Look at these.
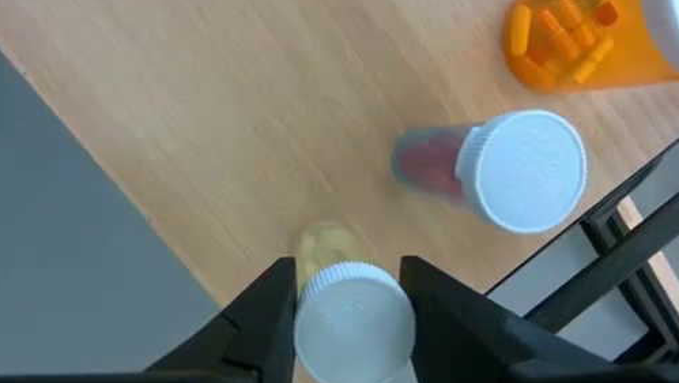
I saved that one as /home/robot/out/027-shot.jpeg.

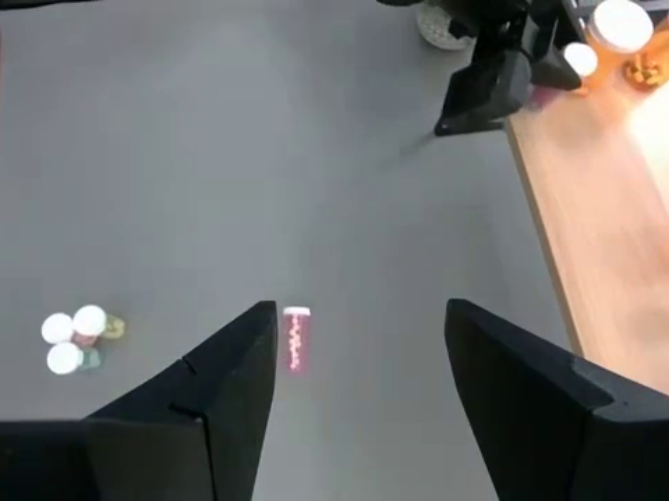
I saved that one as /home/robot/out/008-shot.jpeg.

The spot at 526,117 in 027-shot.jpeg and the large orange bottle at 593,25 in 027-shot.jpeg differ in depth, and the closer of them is the spot at 526,117 in 027-shot.jpeg.
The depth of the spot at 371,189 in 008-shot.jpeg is 52 cm.
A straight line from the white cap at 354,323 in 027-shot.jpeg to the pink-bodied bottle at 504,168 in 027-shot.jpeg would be 5 cm long.
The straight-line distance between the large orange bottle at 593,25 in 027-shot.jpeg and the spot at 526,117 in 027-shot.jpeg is 5 cm.
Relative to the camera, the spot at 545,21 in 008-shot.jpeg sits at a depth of 32 cm.
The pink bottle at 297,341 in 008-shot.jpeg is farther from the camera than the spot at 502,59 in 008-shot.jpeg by 19 cm.
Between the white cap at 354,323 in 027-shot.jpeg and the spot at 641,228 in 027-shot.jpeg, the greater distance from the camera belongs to the spot at 641,228 in 027-shot.jpeg.
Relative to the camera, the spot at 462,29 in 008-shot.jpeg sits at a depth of 31 cm.
